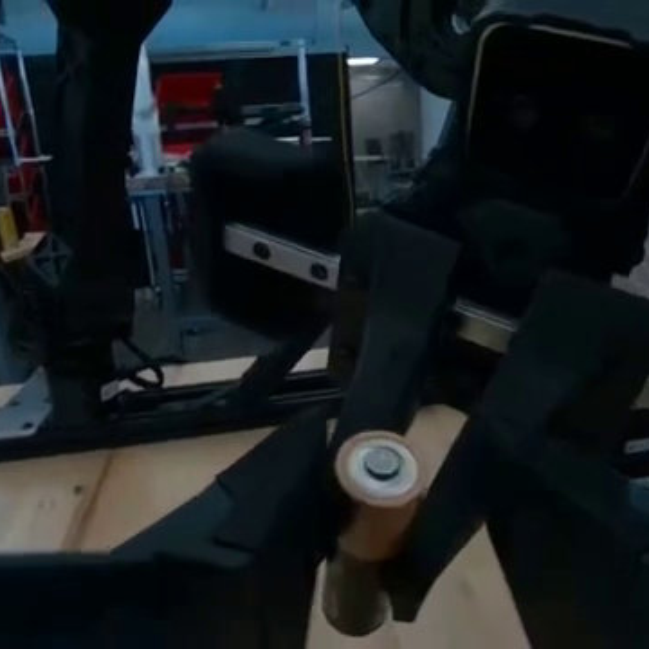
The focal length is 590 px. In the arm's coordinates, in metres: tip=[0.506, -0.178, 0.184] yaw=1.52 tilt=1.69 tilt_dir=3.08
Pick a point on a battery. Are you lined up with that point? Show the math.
Battery: pixel (368, 514)
Going straight down, the gripper lands: below the picture
Gap right in the picture ≈ -0.006 m
Gap up in the picture ≈ -0.023 m (as if seen from straight overhead; perspective puts the point's pixel above the landing spot)
Picture right, in the arm's axes = (cos(yaw), sin(yaw)) = (cos(1.52), sin(1.52)) = (0.051, 0.999)
Picture up, in the arm's axes = (-sin(yaw), cos(yaw)) = (-0.999, 0.051)
Move = gap right * picture right + gap up * picture up = -0.006 * (0.051, 0.999) + (-0.023) * (-0.999, 0.051) = (0.023, -0.007) m
Target = tip + move = (0.506, -0.178) + (0.023, -0.007) = (0.529, -0.185) m
Distance to move = sqrt(0.023^2 + (-0.007)^2) = 0.024 m
Lined up (within 0.02 m)? 0.024 >= 0.02, so no
